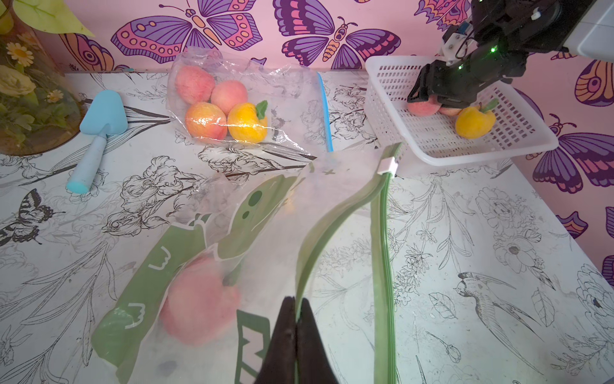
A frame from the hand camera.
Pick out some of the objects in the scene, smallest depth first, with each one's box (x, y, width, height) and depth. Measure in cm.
pink peach: [185, 102, 42, 38]; 35.7 cm
yellow fruit: [227, 103, 41, 40]; 36.9 cm
blue toy shovel: [67, 90, 61, 104]; 38.0 cm
pink peach: [175, 66, 40, 38]; 38.3 cm
pink peach: [211, 80, 37, 36]; 39.5 cm
clear ziplock bag: [167, 46, 165, 110]; 39.5 cm
white plastic basket: [365, 56, 193, 121]; 51.4 cm

